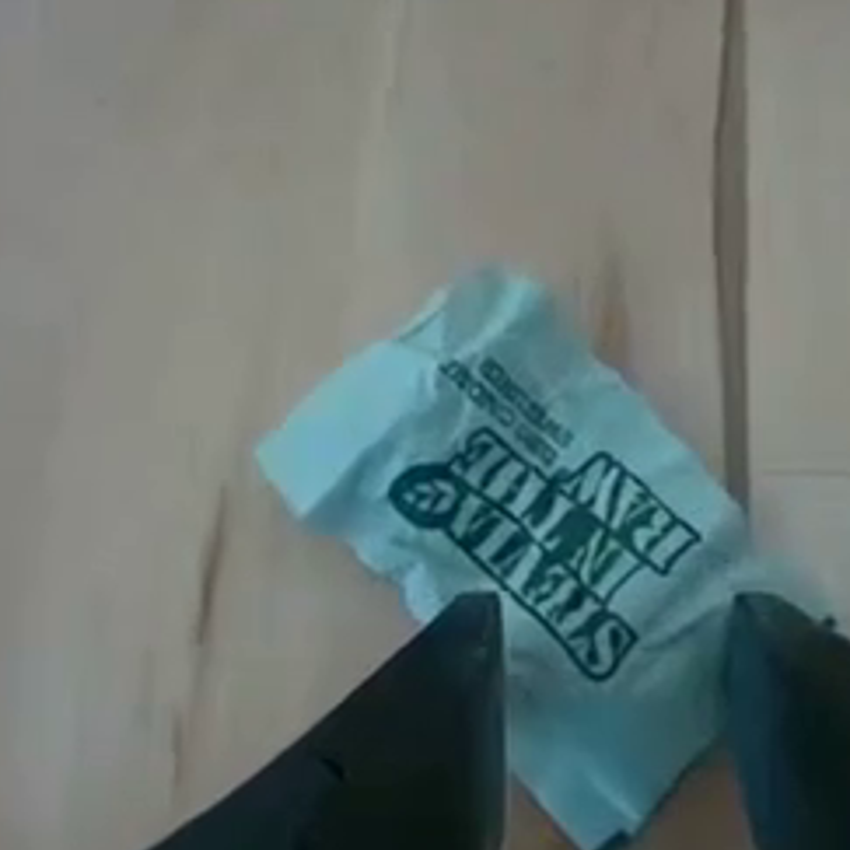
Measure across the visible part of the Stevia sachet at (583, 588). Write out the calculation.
Physical size: about 5.2 cm
Edge pixels: (375, 343), (712, 741)
Size in the image = sqrt((712 - 375)^2 + (741 - 343)^2) = 522 px
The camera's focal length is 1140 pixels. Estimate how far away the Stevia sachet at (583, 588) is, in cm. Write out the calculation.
Depth = focal length * physical size / size in the image = 1140 * 5.2 / 522 = 11.4 cm
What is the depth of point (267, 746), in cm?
11.1
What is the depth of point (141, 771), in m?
0.112
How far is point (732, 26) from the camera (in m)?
0.125
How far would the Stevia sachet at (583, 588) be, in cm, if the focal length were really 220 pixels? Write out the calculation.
Depth = focal length * physical size / size in the image = 220 * 5.2 / 522 = 2.2 cm
